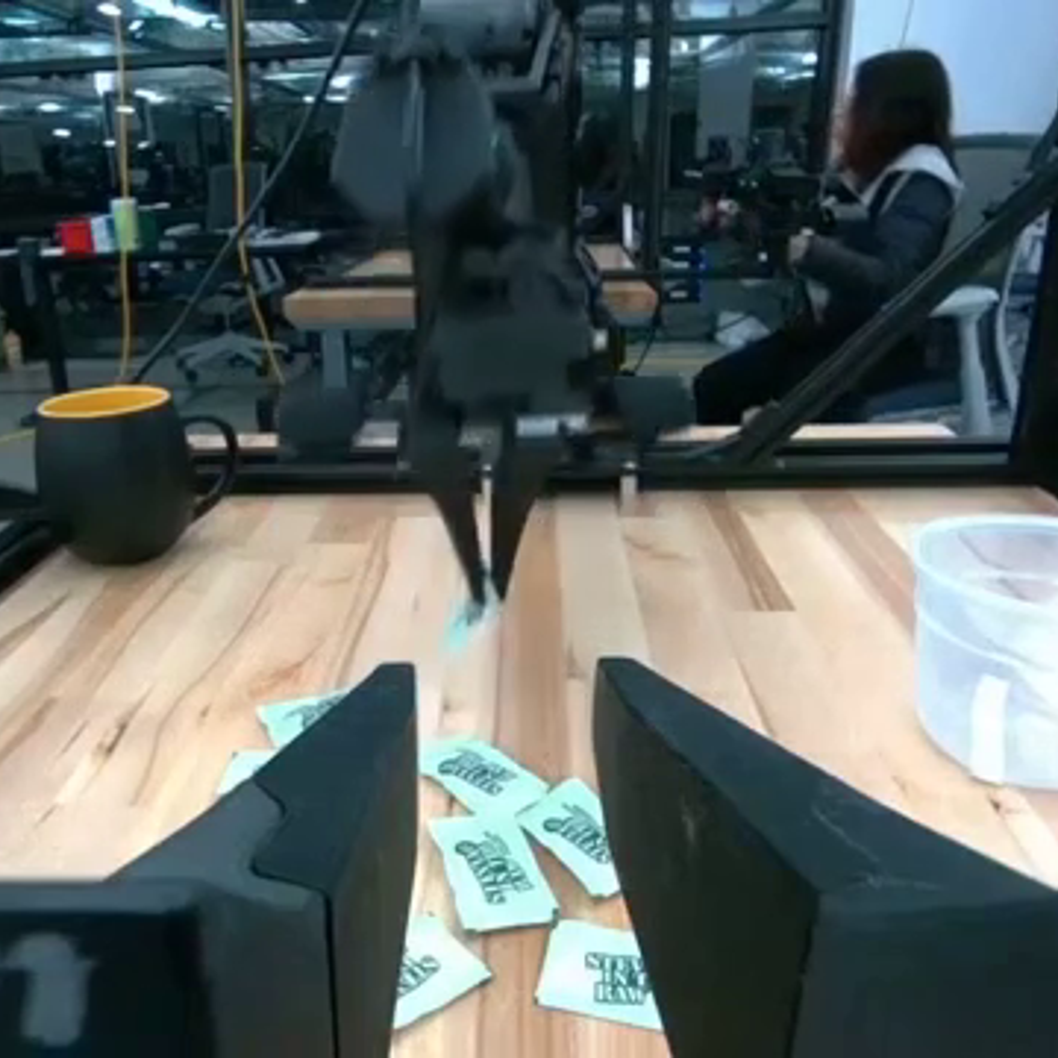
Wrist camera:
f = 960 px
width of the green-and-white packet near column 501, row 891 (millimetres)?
31 mm
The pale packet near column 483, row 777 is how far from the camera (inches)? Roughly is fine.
16 in
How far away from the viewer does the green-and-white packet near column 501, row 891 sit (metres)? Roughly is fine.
0.34 m
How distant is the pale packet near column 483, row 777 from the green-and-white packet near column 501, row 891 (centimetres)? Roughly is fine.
7 cm
